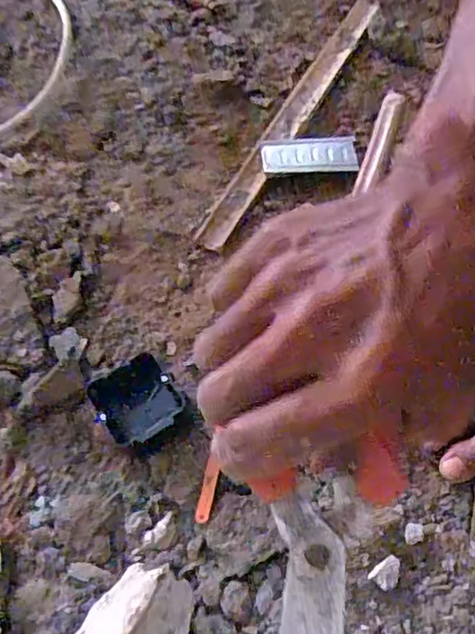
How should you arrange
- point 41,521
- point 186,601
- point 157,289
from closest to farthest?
point 186,601, point 41,521, point 157,289

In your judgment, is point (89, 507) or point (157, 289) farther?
point (157, 289)

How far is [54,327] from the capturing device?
59.4cm

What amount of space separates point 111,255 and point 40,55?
0.258m

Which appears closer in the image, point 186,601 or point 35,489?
point 186,601

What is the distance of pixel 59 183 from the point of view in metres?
0.676

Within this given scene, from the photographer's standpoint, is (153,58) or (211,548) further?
(153,58)

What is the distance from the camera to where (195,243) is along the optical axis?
62.2 cm

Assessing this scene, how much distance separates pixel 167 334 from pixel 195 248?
9.3 cm

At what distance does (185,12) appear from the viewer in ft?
2.488

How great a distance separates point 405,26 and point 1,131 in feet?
1.516

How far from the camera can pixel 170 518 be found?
1.653 ft

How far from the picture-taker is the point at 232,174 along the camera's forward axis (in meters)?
0.654

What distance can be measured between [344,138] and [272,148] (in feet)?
0.258

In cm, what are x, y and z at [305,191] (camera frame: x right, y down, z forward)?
(7.3, -12.8, 63.3)

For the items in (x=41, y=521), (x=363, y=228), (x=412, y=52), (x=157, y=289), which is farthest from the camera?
(x=412, y=52)

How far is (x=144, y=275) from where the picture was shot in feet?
2.037

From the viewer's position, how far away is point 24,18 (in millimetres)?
751

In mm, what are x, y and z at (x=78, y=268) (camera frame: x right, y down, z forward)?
(-153, -44, 627)

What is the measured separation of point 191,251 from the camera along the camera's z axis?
0.618m

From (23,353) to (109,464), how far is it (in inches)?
5.22

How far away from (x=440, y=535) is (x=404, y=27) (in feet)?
1.892

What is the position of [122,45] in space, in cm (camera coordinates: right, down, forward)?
(-12.0, -29.4, 72.9)
